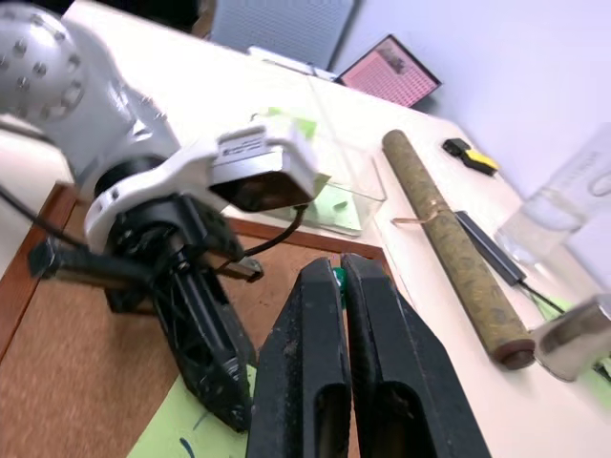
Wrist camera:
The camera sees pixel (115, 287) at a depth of 6.3 inches.
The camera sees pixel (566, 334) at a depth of 14.0 inches.
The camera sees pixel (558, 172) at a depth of 18.3 inches.
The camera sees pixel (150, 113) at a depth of 8.4 inches.
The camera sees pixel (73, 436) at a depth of 6.8 inches.
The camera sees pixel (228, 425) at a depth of 5.6 inches.
